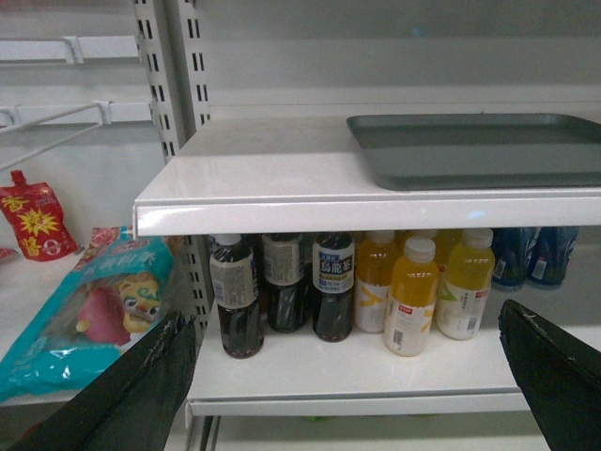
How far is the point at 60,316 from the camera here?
55.5 centimetres

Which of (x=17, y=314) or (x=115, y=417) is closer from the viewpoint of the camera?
(x=115, y=417)

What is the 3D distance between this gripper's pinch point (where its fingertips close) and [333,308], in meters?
0.49

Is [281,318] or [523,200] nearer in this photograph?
[523,200]

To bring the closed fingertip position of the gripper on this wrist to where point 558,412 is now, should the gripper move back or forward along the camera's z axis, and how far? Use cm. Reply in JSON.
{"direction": "back", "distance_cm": 2.0}

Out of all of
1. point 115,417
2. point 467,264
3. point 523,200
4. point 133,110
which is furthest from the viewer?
point 133,110

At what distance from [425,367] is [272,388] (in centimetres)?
23.2

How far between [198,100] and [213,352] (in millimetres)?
436

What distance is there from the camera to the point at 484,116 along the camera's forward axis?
1.966 ft

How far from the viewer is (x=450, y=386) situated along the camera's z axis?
0.54 m

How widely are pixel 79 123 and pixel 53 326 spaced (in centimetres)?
36.0

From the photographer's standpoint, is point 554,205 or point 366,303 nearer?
point 554,205

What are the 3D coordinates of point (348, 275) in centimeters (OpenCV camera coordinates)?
(6.5, 6.4, 56.0)

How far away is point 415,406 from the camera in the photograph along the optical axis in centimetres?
53.5

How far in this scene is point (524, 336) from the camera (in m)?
0.09

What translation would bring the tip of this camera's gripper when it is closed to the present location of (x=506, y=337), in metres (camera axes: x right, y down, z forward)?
(0.045, 0.005, -0.002)

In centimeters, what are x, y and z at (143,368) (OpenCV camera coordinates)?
(-3.2, 2.7, 7.6)

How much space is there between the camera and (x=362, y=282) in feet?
1.93

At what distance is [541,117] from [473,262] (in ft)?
0.87

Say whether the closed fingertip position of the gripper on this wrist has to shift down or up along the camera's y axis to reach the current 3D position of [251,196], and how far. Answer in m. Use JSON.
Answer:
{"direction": "up", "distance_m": 0.059}

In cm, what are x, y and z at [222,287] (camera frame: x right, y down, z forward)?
(-11.5, 7.8, 52.7)

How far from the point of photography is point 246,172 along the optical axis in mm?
452

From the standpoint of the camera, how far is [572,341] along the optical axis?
8.0 centimetres

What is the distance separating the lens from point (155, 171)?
73.3 cm

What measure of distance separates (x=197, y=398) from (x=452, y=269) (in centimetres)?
41.8

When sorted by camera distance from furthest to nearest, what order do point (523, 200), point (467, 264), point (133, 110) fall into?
point (133, 110), point (467, 264), point (523, 200)

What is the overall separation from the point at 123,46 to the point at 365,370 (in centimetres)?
64.1
